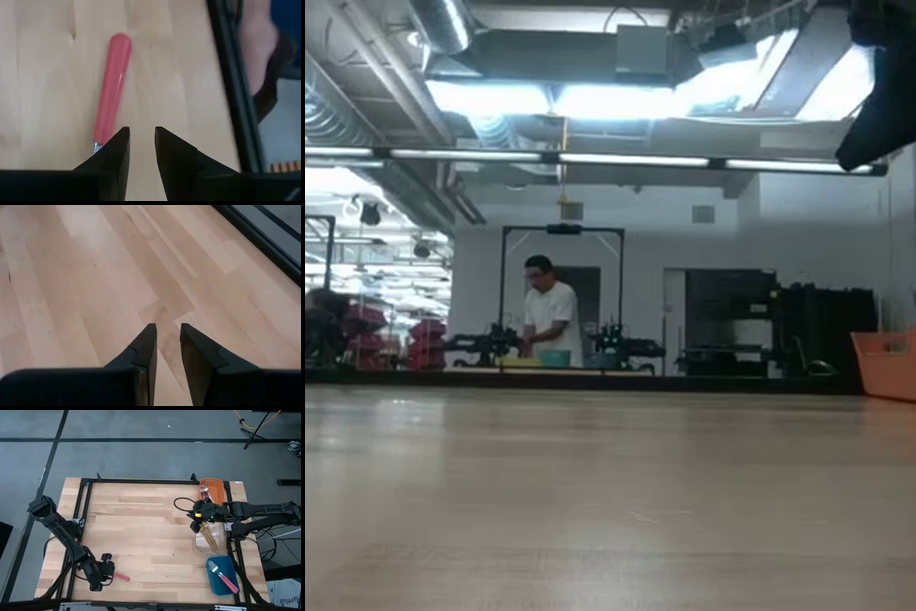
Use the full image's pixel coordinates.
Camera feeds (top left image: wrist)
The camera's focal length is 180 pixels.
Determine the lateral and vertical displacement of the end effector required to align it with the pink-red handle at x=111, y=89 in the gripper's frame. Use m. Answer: left by 0.021, then up by 0.013
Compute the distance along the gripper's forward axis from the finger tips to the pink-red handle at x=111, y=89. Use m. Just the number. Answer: 0.052
